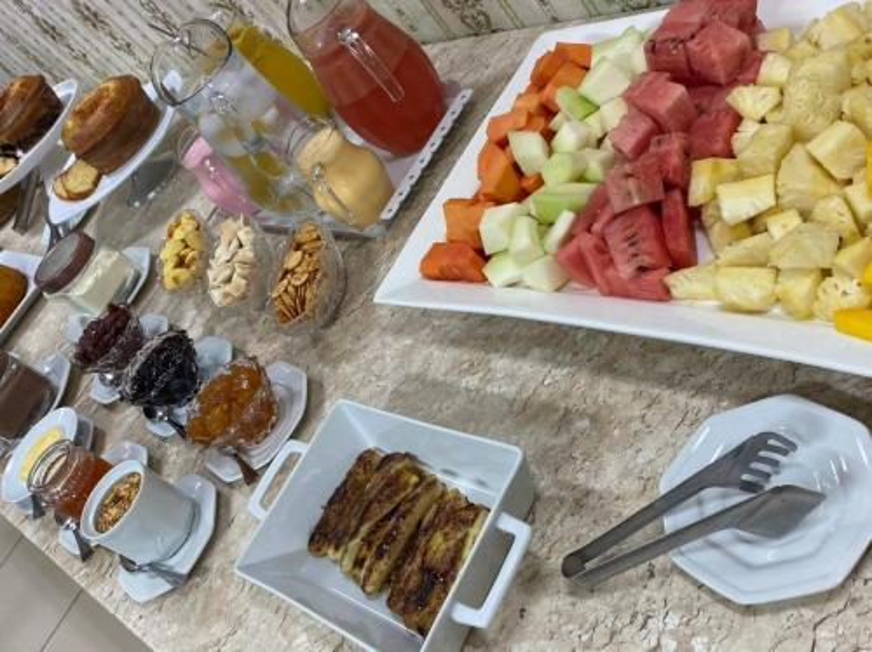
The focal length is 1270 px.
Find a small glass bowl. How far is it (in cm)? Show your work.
Pixel: (321, 283)
Edges: (302, 328), (325, 227)
Apparent size = sqrt((325 - 302)^2 + (328 - 227)^2) = 104 px
True size: about 12.3 cm
Depth = focal length * true size / apparent size = 1270 * 12.3 / 104 = 150.2 cm
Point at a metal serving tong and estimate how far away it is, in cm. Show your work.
Pixel: (736, 516)
Edges: (572, 577), (822, 494)
Apparent size = sqrt((822 - 572)^2 + (577 - 494)^2) = 263 px
True size: about 21.5 cm
Depth = focal length * true size / apparent size = 1270 * 21.5 / 263 = 103.8 cm
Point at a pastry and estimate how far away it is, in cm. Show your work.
Pixel: (110, 124)
Edges: (79, 157), (143, 91)
Apparent size = sqrt((143 - 79)^2 + (157 - 91)^2) = 92 px
True size: about 13.4 cm
Depth = focal length * true size / apparent size = 1270 * 13.4 / 92 = 185.0 cm
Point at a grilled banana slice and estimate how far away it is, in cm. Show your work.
Pixel: (344, 508)
Edges: (320, 555), (374, 448)
Apparent size = sqrt((374 - 320)^2 + (555 - 448)^2) = 120 px
True size: about 11.9 cm
Depth = focal length * true size / apparent size = 1270 * 11.9 / 120 = 125.9 cm
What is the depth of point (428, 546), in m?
1.20
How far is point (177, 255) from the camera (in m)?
1.69
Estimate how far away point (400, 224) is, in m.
1.58
